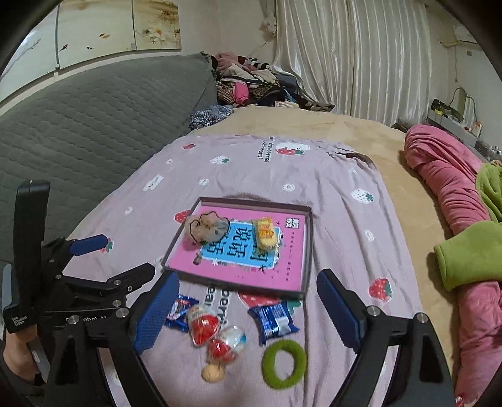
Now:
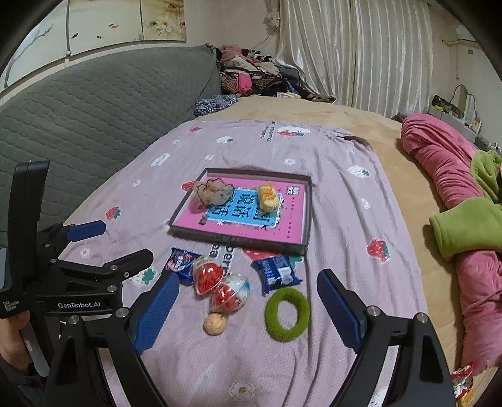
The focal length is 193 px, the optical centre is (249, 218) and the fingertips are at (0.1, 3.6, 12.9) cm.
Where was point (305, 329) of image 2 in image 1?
[301, 377]
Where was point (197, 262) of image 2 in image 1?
[192, 313]
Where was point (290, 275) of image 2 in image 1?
[287, 325]
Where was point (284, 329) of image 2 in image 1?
[281, 378]
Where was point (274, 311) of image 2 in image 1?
[271, 361]
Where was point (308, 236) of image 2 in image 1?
[308, 277]
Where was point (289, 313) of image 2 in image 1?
[286, 363]
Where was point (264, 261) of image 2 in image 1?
[261, 310]
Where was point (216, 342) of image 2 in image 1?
[214, 388]
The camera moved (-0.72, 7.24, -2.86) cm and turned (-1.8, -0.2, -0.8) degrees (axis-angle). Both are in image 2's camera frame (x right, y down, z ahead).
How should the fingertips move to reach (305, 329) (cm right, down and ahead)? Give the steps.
Same point in image 1: (301, 377)
Lens distortion: too large to triangulate
Depth ≈ 24.7 cm
Right of the camera ≈ 8.4 cm
Down from the camera ≈ 16.6 cm
From the fingertips = (right, down, depth) - fingertips = (8.4, 16.6, 24.7) - (0.1, 3.6, 12.9) = (8.3, 13.0, 11.8) cm
Would closing now pinch that exact spot? no
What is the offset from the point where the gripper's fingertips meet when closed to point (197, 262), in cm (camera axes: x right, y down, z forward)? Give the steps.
Same point in image 1: (192, 313)
Lens distortion: too large to triangulate
Depth ≈ 31.5 cm
Right of the camera ≈ -8.9 cm
Down from the camera ≈ 7.4 cm
From the fingertips = (right, down, depth) - fingertips = (-8.9, 7.4, 31.5) - (0.1, 3.6, 12.9) = (-9.0, 3.8, 18.6) cm
Would closing now pinch that exact spot? no
